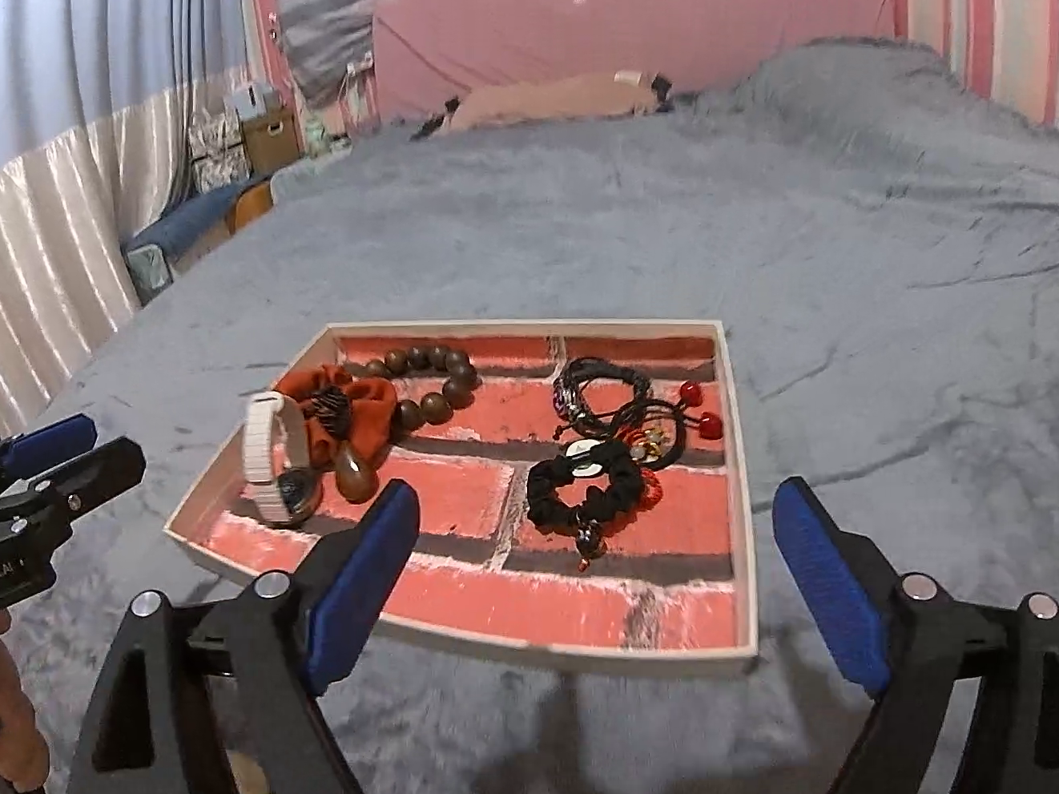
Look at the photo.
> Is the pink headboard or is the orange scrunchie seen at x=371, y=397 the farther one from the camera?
pink headboard
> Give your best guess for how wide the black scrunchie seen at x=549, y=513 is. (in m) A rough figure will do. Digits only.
0.06
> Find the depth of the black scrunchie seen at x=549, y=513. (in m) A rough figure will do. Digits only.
0.25
